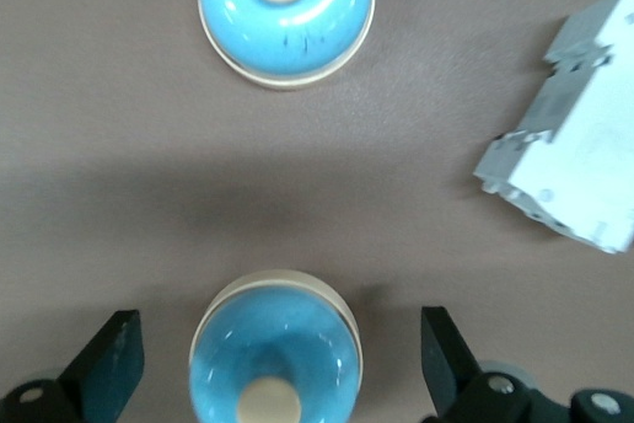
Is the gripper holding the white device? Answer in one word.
No
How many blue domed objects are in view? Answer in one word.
Two
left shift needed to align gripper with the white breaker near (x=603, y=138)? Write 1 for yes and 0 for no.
0
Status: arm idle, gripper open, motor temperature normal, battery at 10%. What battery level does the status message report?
10%
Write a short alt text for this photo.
A view past black gripper fingers of shiny blue domed objects and a white plastic device on a grey-brown surface.
